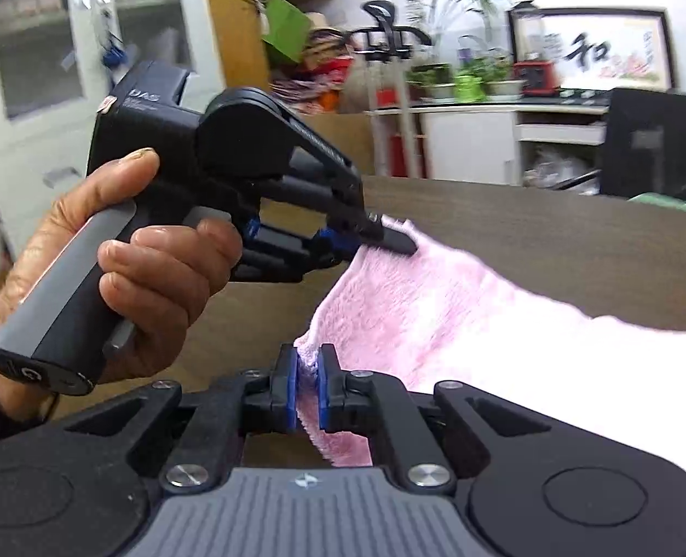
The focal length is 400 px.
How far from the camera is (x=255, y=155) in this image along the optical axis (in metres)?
0.19

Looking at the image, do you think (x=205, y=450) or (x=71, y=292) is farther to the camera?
(x=71, y=292)

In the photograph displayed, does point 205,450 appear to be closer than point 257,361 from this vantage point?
Yes

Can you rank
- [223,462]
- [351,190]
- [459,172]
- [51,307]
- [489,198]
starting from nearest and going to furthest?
1. [223,462]
2. [51,307]
3. [351,190]
4. [489,198]
5. [459,172]

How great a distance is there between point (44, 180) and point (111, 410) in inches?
44.63

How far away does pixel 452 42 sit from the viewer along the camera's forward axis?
1.70m

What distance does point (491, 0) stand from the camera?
57.17 inches

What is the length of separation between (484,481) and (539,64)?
1804mm

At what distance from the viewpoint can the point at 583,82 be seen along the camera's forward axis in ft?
4.80

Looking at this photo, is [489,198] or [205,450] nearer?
[205,450]

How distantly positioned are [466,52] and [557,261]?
67.88 inches

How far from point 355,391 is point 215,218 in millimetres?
119

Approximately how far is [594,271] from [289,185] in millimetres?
273

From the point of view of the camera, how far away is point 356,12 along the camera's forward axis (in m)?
2.05

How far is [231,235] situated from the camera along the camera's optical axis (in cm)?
18.4

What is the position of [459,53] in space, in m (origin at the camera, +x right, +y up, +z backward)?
(0.574, 1.055, -1.667)

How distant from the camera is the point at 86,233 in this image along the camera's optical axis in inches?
5.92

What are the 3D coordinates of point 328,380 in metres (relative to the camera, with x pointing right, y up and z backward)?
(-0.004, -0.027, -0.106)

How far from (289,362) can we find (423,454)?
0.06m

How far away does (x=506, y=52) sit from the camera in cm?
163.7

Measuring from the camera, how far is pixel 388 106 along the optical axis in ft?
5.03

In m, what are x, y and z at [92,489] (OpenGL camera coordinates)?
(-0.036, -0.032, -0.046)

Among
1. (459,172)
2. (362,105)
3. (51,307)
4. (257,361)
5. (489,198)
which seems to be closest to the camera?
(51,307)
